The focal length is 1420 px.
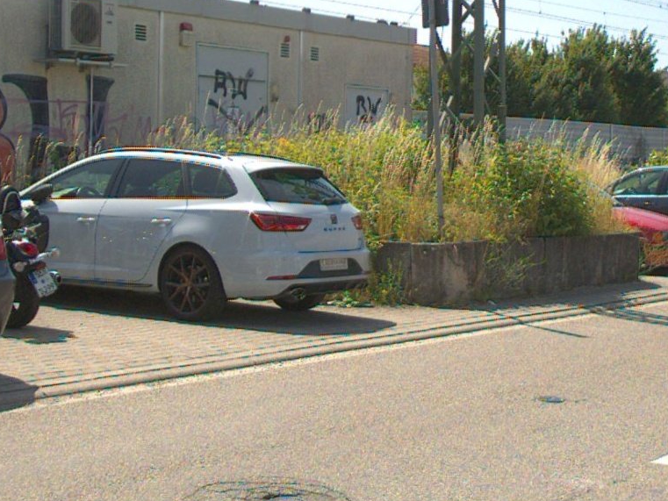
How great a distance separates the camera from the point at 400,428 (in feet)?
27.3

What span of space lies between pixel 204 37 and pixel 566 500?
49.0 ft

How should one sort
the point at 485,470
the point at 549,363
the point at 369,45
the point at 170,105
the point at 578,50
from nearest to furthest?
the point at 485,470, the point at 549,363, the point at 170,105, the point at 369,45, the point at 578,50

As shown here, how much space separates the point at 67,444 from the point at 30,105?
37.0ft

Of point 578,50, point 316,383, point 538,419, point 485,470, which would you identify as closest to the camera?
point 485,470

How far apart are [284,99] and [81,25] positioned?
15.4 feet

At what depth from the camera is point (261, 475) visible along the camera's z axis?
23.0 feet

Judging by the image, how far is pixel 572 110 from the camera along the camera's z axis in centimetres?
7203

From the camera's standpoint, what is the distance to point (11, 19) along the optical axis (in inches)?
707

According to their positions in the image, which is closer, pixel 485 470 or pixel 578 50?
pixel 485 470

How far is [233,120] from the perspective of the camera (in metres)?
21.2

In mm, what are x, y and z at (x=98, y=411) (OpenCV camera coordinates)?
(-1384, 904, 8511)

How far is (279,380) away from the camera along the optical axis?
9.99 meters

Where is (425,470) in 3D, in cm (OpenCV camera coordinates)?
(47, 106, 723)

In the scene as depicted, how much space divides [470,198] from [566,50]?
200 feet

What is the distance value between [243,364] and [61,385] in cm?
154

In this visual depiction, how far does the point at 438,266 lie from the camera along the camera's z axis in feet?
47.3

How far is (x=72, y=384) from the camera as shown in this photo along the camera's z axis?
30.3 feet

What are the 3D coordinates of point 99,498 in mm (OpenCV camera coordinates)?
(-1066, 1079, 6617)

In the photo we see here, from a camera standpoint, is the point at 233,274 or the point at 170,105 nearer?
the point at 233,274

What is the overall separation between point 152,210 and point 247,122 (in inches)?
345

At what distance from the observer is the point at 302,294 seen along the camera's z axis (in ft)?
40.3

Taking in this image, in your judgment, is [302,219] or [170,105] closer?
[302,219]
